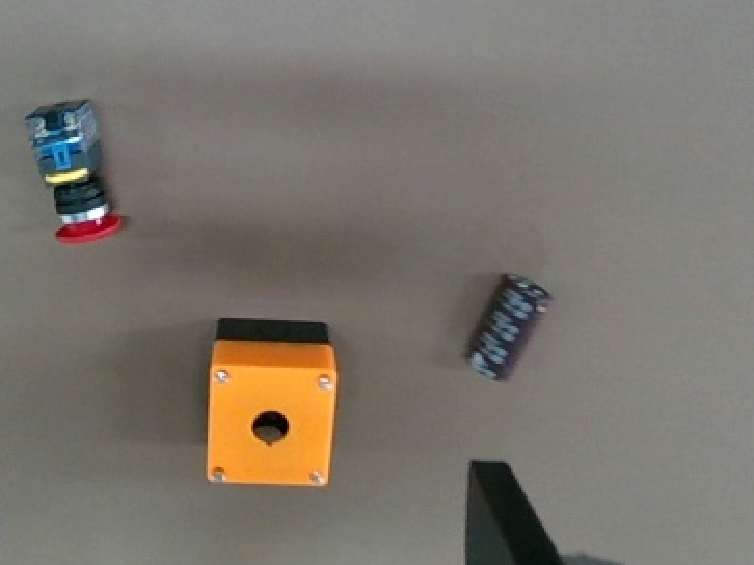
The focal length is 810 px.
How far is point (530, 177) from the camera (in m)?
0.491
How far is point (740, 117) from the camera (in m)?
0.483
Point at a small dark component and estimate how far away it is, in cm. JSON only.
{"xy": [520, 304], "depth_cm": 48.9}
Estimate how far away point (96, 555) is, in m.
0.563
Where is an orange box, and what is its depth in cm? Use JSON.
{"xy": [275, 366], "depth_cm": 45.7}
